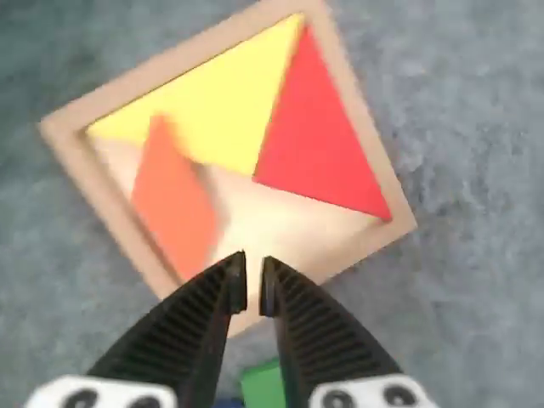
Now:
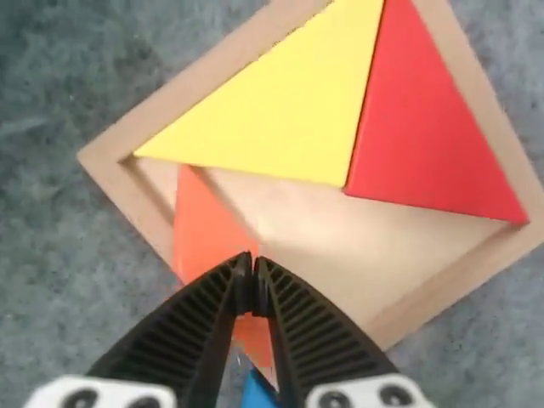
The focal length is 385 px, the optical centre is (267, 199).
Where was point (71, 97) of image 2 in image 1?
[28, 83]
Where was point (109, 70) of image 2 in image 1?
[60, 66]
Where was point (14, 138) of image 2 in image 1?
out of view
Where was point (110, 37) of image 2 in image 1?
[64, 40]
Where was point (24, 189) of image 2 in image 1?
out of view
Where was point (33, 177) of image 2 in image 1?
out of view
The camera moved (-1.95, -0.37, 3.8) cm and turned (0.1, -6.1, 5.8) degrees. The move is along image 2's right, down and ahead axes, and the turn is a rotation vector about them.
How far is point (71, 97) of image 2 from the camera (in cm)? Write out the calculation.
In image 1: (28, 83)
Lens distortion: small
Corrected for the turn = (28, 83) rotated by (-0.1, 6.1, -5.8) degrees = (72, 112)
Disparity in y = 112 - 97 = 15 px
Pixels from centre = 112 - 199 = -87 px
Depth = (focal length * move down - pixels from centre * move ahead) / disparity = (385 * (-0.37) - (-87) * 3.8) / 15 = (-142.45 - (-330.6)) / 15 = 188.15 / 15 = 12.5 cm
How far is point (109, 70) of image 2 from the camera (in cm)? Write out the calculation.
In image 1: (60, 66)
Lens distortion: small
Corrected for the turn = (60, 66) rotated by (-0.1, 6.1, -5.8) degrees = (99, 92)
Disparity in y = 92 - 70 = 22 px
Pixels from centre = 92 - 199 = -107 px
Depth = (focal length * move down - pixels from centre * move ahead) / disparity = (385 * (-0.37) - (-107) * 3.8) / 22 = (-142.45 - (-406.6)) / 22 = 264.15 / 22 = 12.0 cm
